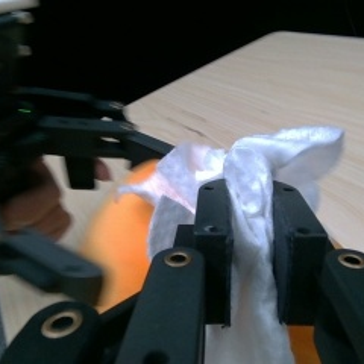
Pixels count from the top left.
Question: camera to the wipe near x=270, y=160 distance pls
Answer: approx. 3.8 inches

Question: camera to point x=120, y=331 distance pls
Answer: approx. 2.6 inches

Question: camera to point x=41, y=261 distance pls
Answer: approx. 4.8 inches

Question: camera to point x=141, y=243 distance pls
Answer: approx. 4.8 inches

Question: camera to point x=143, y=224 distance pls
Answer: approx. 5.0 inches

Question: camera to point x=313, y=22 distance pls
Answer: approx. 49.9 inches

